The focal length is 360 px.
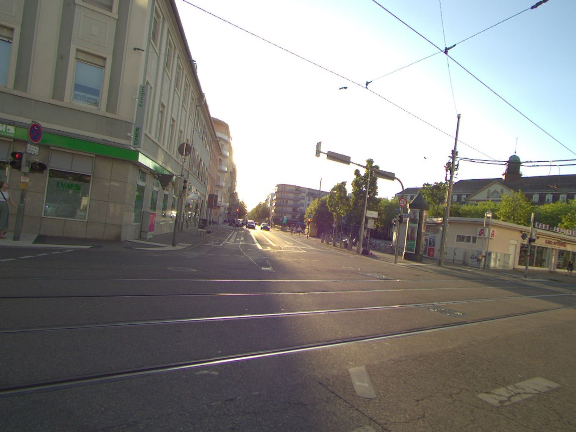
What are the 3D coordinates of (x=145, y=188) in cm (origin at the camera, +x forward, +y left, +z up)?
(1781, 699, 132)

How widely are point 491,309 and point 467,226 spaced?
79.7 ft

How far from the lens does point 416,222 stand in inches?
1097

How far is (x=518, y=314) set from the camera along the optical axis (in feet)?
30.0

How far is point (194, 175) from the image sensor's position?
33.2 m

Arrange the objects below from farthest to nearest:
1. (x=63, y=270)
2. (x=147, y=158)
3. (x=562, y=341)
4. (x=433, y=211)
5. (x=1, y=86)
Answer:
(x=433, y=211)
(x=147, y=158)
(x=1, y=86)
(x=63, y=270)
(x=562, y=341)

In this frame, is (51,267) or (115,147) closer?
(51,267)

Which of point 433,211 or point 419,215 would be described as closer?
point 419,215

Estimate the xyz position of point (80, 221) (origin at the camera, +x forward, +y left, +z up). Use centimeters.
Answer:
(1428, 820, -22)

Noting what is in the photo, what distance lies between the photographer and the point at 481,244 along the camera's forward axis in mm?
29886

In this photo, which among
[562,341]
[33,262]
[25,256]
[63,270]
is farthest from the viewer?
[25,256]

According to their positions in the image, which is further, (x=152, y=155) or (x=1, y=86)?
(x=152, y=155)

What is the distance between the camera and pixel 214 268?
11.1 m

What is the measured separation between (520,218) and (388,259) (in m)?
29.2

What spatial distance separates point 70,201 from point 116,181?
71.4 inches

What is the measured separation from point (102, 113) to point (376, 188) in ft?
79.2

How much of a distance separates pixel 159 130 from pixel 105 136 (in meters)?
5.81

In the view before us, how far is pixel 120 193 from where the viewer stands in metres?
14.9

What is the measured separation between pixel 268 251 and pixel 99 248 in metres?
10.4

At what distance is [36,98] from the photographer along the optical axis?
529 inches

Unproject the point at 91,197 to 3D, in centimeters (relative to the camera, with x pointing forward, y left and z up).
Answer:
(1441, 779, 69)

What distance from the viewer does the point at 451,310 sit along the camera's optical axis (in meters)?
8.46

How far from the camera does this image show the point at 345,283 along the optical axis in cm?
1116
